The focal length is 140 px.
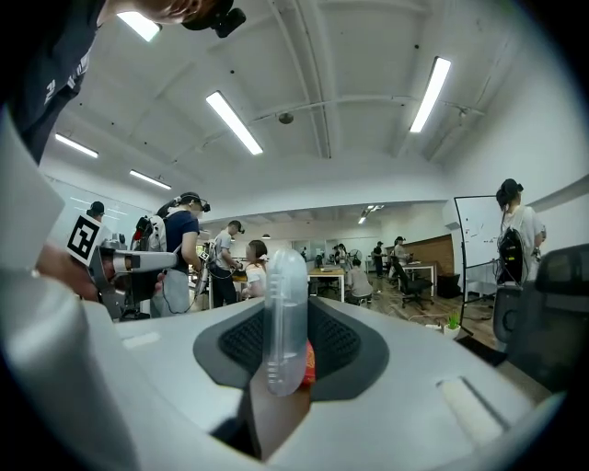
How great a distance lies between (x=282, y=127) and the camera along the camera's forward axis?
2355mm

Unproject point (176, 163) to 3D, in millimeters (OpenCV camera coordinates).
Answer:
(-3486, -2015, 3083)

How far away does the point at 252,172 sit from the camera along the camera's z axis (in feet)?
11.748

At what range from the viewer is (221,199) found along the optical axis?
3801mm

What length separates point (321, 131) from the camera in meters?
2.388

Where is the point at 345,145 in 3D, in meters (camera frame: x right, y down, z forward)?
(1.127, -1.931, 2.723)

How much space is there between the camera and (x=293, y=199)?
10.276 ft

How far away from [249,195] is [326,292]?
3496 millimetres

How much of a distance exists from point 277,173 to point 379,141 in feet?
8.241

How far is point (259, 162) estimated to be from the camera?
3.481m

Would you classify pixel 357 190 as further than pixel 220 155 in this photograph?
No

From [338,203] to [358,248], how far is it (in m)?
2.802

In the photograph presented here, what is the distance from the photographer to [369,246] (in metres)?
4.762

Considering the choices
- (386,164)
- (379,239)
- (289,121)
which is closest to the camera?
(289,121)

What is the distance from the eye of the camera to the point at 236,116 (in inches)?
54.86

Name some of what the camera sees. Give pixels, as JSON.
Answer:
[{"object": "calculator", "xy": [285, 313]}]

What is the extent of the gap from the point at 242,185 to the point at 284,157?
1.382 m

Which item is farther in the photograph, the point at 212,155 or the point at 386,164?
the point at 212,155
